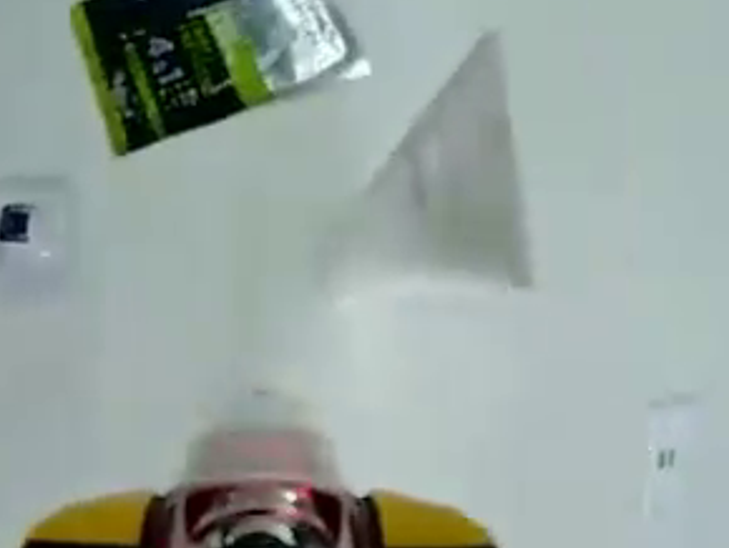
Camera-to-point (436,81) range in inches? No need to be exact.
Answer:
That's 12 inches.
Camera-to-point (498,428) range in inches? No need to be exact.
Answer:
That's 12 inches.
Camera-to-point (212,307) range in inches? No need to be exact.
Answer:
That's 11 inches.
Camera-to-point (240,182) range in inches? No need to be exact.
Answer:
That's 11 inches.
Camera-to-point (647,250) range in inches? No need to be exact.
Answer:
That's 13 inches.
